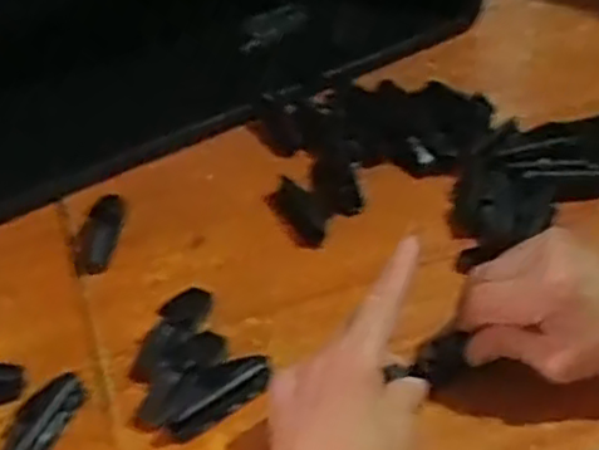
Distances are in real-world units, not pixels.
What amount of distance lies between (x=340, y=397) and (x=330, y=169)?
0.28 meters

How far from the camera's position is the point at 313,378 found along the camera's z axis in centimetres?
44.7

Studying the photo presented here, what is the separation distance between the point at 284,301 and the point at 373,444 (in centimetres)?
16.4

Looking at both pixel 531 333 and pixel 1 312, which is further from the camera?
pixel 1 312

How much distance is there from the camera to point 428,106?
0.76 m

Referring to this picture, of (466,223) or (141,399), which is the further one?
(466,223)

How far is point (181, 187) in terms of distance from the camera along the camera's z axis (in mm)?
695

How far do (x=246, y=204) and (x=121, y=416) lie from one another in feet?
0.68

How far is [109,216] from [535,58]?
1.501 ft

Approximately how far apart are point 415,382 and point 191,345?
139 millimetres

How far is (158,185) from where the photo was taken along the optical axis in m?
0.69

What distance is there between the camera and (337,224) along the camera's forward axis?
65.0cm

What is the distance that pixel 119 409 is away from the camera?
1.720ft

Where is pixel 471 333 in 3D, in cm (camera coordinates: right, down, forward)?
(10.4, 6.5, 51.1)

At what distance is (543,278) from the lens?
0.48m

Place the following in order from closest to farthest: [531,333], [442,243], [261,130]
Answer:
1. [531,333]
2. [442,243]
3. [261,130]

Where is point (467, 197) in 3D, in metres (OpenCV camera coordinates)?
(0.129, -0.021, 0.652)

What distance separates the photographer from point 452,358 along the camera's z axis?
0.52m

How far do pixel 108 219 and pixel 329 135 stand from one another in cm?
19.1

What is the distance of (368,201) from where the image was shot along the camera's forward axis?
667mm

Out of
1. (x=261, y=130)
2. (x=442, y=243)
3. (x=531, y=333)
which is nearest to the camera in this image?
(x=531, y=333)

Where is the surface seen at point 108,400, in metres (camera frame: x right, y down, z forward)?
(-0.118, 0.109, 0.530)
